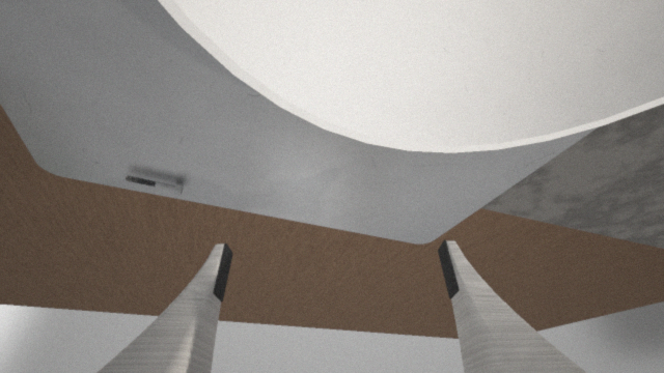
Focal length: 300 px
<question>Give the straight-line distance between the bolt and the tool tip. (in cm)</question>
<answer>13.4</answer>
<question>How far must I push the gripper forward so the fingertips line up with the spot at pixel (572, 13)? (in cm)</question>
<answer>4.1</answer>
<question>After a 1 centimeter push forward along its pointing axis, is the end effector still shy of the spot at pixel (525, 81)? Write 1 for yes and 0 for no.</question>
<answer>1</answer>
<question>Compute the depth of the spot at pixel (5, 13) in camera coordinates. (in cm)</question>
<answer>11.3</answer>
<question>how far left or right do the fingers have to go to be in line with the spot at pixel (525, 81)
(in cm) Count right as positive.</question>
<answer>+6.2</answer>
